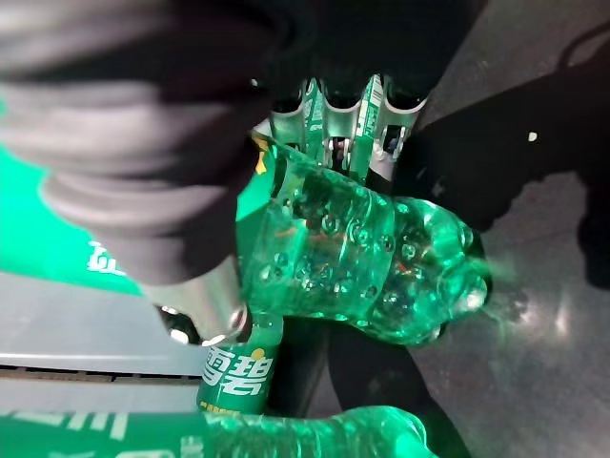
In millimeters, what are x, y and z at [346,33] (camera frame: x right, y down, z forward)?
(12, -44, 63)

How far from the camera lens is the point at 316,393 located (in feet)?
0.83

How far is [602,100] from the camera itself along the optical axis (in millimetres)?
107

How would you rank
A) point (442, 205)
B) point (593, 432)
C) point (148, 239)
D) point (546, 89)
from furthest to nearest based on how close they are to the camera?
point (442, 205) → point (546, 89) → point (593, 432) → point (148, 239)

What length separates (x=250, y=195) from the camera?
95 millimetres

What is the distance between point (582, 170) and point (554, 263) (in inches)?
1.40

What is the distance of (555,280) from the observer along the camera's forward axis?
0.372 feet

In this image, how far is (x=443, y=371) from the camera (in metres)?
0.15

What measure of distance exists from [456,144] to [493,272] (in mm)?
71

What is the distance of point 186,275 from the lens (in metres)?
0.07

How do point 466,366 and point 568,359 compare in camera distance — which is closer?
point 568,359

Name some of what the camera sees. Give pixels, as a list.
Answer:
- clear green bottle (372, 268)

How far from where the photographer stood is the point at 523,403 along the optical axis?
11.6cm

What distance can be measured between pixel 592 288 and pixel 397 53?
0.10 metres

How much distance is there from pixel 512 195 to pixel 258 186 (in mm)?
112

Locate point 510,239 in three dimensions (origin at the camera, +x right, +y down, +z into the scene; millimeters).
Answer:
(94, -2, 129)

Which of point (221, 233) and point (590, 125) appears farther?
point (590, 125)

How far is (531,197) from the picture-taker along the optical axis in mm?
124
